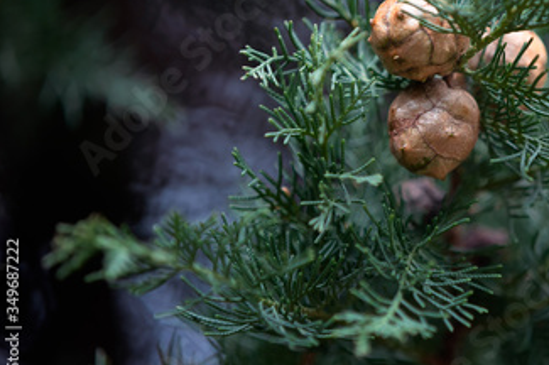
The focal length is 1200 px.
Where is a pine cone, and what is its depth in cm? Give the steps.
Pixel: (433, 127)
Edge pixels: (418, 173), (446, 83)
Size in the image = sqrt((446 - 418)^2 + (173 - 83)^2) = 94 px
Real size: about 2.8 cm
Depth = focal length * real size / size in the image = 1200 * 2.8 / 94 = 35.7 cm
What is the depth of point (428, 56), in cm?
35.1
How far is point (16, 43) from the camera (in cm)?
48.2
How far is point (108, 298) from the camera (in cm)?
51.8
